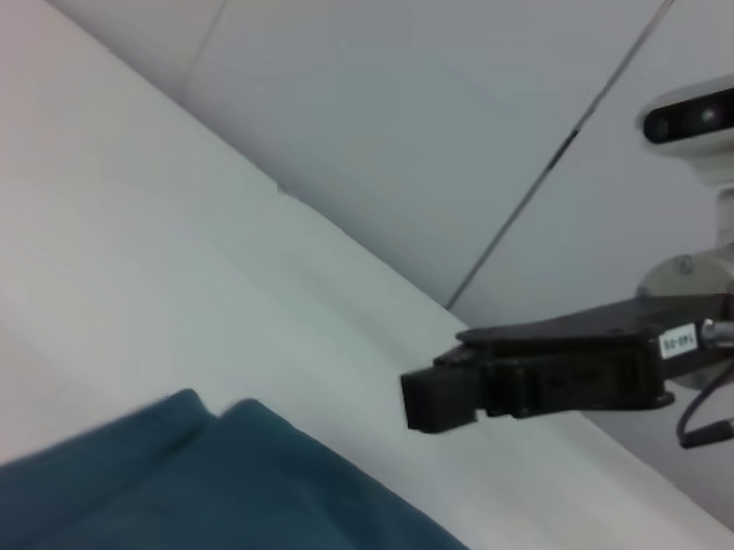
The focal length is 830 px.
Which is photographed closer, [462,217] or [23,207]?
[23,207]

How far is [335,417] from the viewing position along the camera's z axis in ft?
1.508

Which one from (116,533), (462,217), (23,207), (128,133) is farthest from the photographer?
(462,217)

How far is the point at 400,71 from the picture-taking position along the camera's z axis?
0.824 metres

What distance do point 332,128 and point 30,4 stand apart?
0.369 metres

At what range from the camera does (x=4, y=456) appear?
28.7 cm

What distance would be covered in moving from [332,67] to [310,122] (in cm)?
6.0

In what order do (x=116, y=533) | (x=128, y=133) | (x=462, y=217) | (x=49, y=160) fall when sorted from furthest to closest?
(x=462, y=217) > (x=128, y=133) > (x=49, y=160) > (x=116, y=533)

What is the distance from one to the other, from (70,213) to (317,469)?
22.9 centimetres

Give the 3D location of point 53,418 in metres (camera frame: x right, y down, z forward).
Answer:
(-0.122, 0.056, 0.320)

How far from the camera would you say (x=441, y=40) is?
80.6cm

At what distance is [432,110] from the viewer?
0.814 meters

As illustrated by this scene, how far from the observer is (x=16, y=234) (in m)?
0.434

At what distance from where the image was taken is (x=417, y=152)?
0.822 metres

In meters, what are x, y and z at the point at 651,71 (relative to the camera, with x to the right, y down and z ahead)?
(0.246, -0.176, 0.738)

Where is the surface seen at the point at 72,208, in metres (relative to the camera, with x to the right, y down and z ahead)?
(-0.180, -0.041, 0.504)

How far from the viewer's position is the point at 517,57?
0.780 metres

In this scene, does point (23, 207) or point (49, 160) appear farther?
point (49, 160)

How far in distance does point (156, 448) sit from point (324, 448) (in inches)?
3.60

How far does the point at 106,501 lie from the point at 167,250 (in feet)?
0.852

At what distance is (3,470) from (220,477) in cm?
9.2

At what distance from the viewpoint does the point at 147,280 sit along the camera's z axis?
1.559ft
